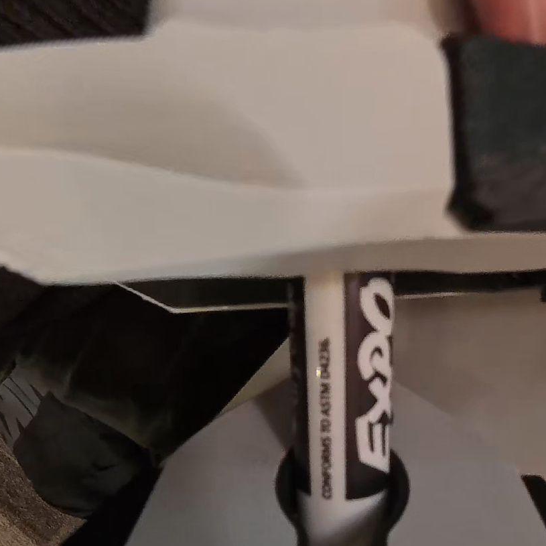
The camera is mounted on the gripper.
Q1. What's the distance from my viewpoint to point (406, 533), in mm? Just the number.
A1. 74

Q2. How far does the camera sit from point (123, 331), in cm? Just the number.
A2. 27.1

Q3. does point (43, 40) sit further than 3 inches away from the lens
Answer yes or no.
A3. yes

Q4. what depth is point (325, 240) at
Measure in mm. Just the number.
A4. 50

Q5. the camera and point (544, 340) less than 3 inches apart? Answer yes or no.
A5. no

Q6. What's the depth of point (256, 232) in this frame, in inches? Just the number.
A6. 2.0

